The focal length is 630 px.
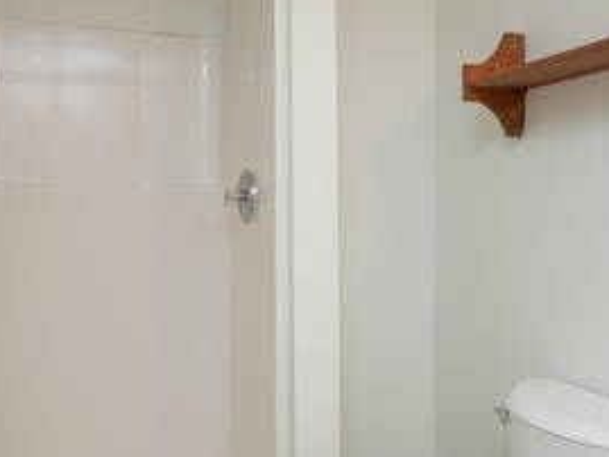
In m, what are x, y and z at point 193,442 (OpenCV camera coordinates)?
(-0.42, 0.82, 2.45)

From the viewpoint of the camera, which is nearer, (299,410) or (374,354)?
(299,410)

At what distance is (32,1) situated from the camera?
7.53ft

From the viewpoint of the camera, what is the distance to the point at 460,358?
201 cm

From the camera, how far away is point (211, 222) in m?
2.47

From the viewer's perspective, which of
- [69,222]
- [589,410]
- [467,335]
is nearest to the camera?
[589,410]

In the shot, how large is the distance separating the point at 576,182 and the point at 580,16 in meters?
0.40

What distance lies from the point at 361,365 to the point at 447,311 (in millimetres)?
341

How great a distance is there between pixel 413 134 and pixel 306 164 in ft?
1.94

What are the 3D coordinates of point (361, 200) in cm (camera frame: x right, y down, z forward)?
(20, -9, 210)

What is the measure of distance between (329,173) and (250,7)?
0.70 m

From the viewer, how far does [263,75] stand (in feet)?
6.17

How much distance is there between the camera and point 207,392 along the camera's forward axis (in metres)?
2.46

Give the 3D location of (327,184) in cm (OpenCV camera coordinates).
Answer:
(7, -12, 173)

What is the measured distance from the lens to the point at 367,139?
210 cm

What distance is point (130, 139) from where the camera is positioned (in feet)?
7.95

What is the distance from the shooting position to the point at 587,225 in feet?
4.87

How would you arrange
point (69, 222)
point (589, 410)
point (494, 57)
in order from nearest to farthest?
1. point (589, 410)
2. point (494, 57)
3. point (69, 222)

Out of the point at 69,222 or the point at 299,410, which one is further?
the point at 69,222

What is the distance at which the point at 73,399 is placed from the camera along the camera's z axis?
2.37 meters

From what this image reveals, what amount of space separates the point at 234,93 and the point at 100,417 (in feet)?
4.23

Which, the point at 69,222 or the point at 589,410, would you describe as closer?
the point at 589,410

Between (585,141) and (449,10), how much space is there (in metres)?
0.79
